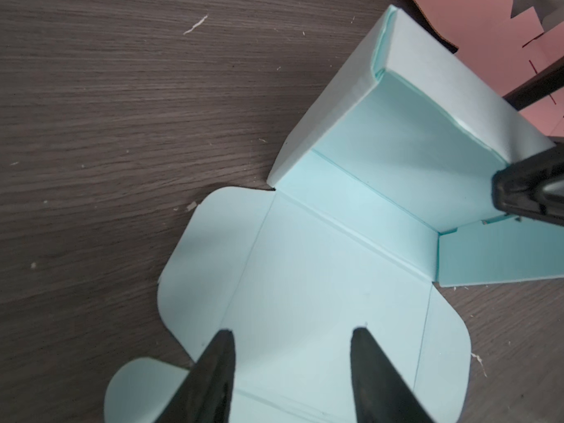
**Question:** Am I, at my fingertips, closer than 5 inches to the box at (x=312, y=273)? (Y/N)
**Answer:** Y.

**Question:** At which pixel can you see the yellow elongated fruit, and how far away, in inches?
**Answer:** There isn't a yellow elongated fruit in this view.

